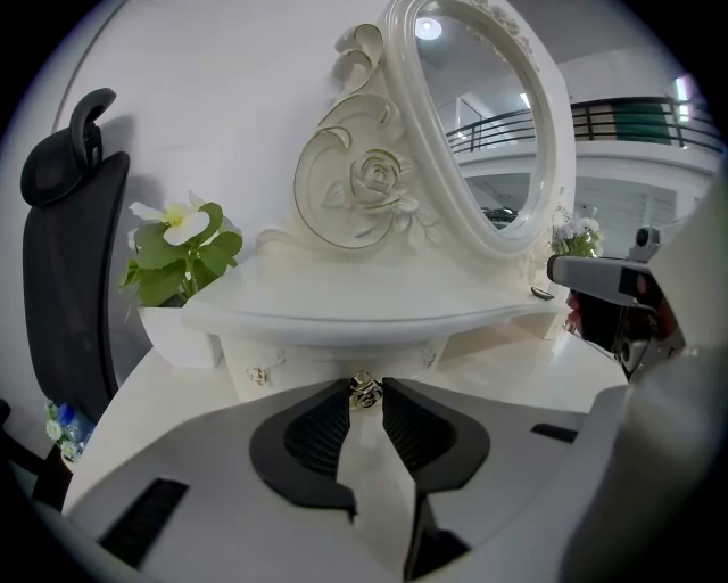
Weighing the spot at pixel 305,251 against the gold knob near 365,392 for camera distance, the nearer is the gold knob near 365,392.
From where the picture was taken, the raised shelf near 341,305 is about 9cm away.
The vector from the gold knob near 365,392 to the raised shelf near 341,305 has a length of 6cm.
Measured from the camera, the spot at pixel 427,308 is 10cm away.
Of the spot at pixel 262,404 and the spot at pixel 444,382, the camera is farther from the spot at pixel 444,382.
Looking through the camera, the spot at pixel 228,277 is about 10cm away.
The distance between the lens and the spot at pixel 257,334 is 7cm.
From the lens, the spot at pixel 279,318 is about 7cm away.
